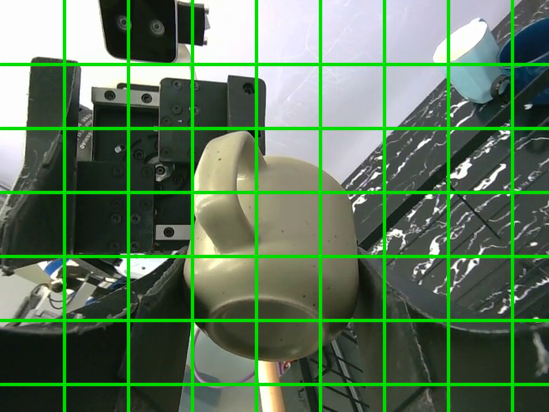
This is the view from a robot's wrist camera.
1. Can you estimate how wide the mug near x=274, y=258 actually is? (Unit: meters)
0.056
